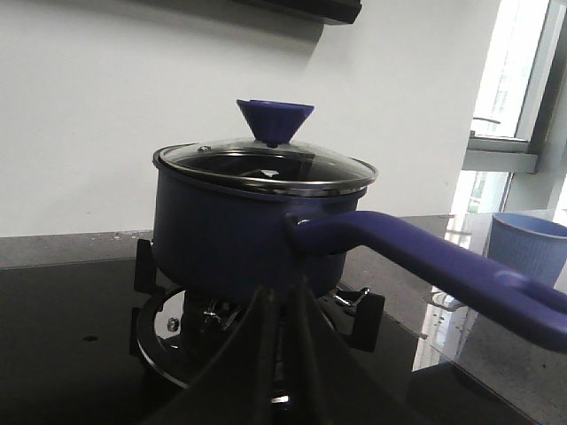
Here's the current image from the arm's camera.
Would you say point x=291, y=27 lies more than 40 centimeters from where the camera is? yes
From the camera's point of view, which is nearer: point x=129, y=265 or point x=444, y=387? point x=444, y=387
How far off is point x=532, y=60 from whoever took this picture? 166.4 centimeters
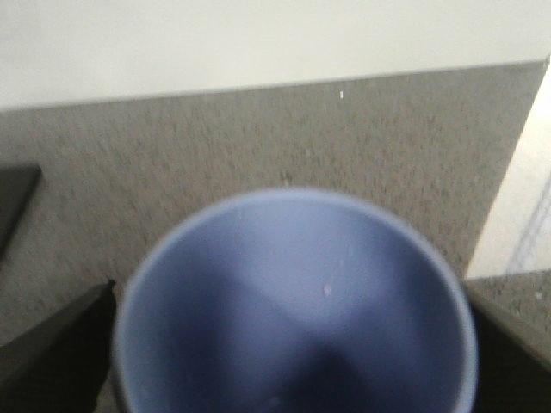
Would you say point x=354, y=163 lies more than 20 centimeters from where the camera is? yes
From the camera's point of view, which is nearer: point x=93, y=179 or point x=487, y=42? point x=93, y=179
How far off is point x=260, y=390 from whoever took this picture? 12.7 centimeters
